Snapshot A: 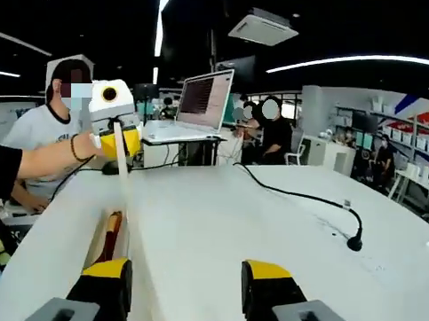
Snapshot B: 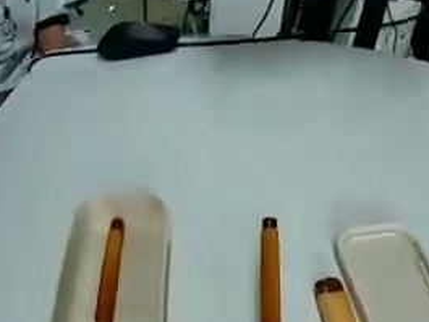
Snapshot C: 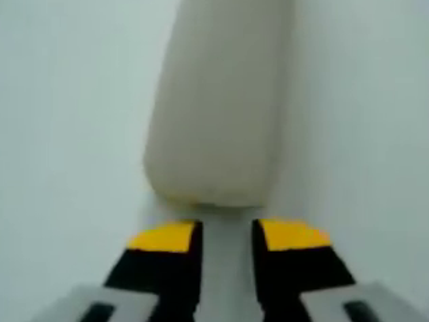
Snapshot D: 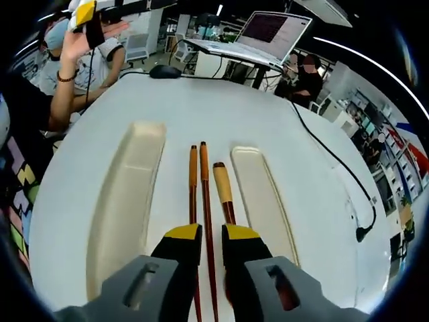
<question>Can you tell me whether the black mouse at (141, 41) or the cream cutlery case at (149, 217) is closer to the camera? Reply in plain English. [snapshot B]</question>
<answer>The black mouse at (141, 41) and the cream cutlery case at (149, 217) differ in depth, and the closer of them is the cream cutlery case.</answer>
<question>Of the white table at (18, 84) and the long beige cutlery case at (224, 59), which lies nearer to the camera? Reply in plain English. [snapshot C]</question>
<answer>Between the long beige cutlery case at (224, 59) and the white table at (18, 84), the nearer to the camera turns out to be the long beige cutlery case.</answer>
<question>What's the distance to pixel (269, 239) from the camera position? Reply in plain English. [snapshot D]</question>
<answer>Pixel (269, 239) is at a depth of 0.4 ft.</answer>
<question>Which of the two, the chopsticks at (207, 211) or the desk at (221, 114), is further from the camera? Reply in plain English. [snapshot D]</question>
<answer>Between the chopsticks at (207, 211) and the desk at (221, 114), the object deeper in the scene is the desk.</answer>
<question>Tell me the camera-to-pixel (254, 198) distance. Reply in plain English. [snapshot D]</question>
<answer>The range from the camera to pixel (254, 198) is 0.5 ft.</answer>
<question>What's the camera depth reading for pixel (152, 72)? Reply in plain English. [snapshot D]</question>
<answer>Pixel (152, 72) is at a depth of 1.1 ft.</answer>
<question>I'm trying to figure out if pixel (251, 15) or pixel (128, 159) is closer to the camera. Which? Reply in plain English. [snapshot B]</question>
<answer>Looking at pixel (251, 15) and pixel (128, 159), the camera sits closer to pixel (128, 159).</answer>
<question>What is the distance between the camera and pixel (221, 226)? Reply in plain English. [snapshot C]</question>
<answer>The camera sees pixel (221, 226) at a depth of 0.5 ft.</answer>
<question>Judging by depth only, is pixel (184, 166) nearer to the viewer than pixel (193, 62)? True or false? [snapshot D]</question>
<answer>true</answer>
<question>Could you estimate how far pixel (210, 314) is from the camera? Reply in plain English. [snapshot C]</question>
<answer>Along the camera's viewing axis, pixel (210, 314) is 0.5 ft out.</answer>
